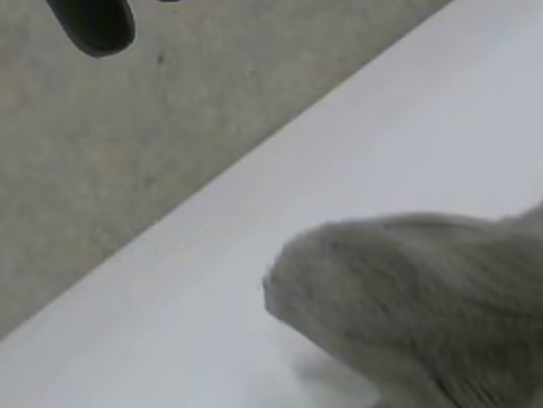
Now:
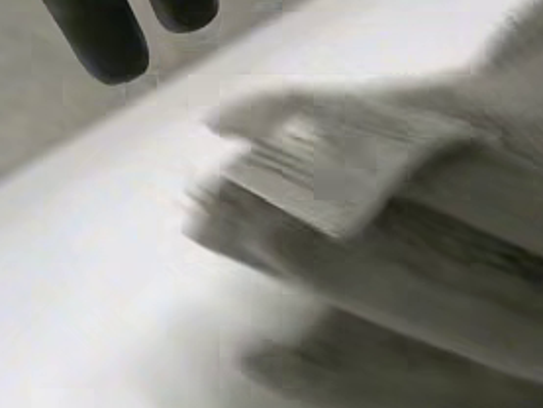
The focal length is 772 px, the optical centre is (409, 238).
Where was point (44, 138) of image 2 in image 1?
[329, 74]
